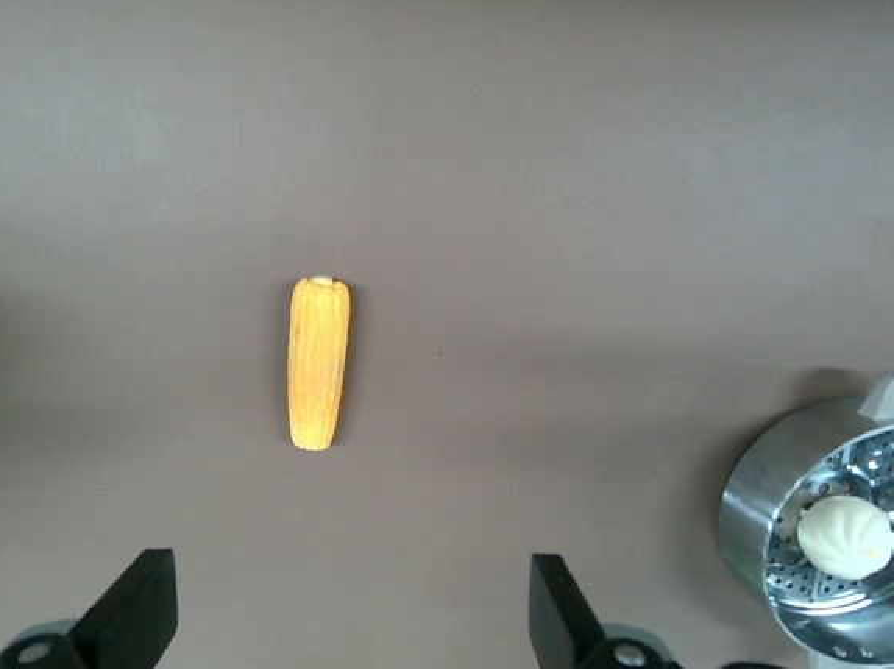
Question: How much left-right adjustment before the fingers are lined up with the yellow ribbed corn cob @ (320, 303)? Use centimetres. Roughly is fine. Write numbers in words.
Answer: left by five centimetres

Question: In the end effector's frame, where vertically is the yellow ribbed corn cob @ (320, 303) compared with the gripper's line of pointing? Use centimetres. Roughly is fine. Write numbers in words.
Answer: up by six centimetres

Question: Does the TCP fall short of the yellow ribbed corn cob @ (320, 303) after 50 centimetres along its heading? Reply YES or NO.
Answer: NO

